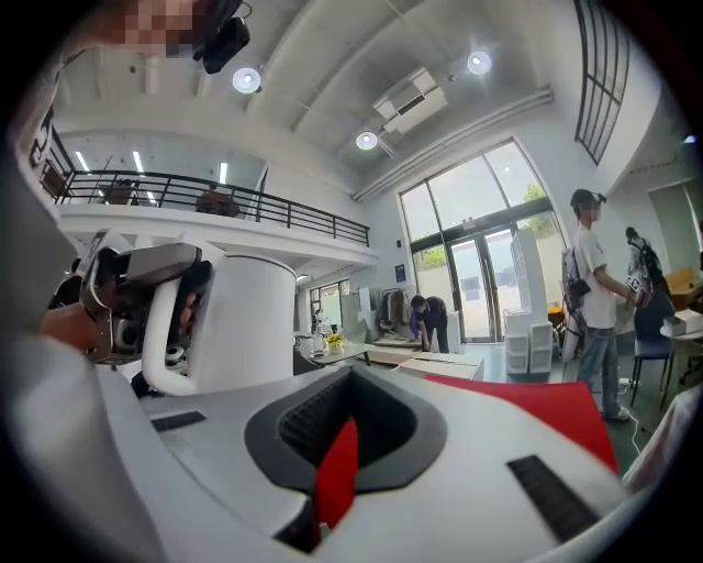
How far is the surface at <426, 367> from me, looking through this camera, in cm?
The depth is 180.4cm.
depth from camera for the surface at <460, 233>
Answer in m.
I'd estimate 3.113m.
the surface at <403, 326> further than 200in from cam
no
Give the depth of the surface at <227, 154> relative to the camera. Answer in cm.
It's roughly 292.7cm from the lens.
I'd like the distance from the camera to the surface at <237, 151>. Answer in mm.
The depth is 2888mm.
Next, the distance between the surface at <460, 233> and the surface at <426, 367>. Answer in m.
I get 2.837m.
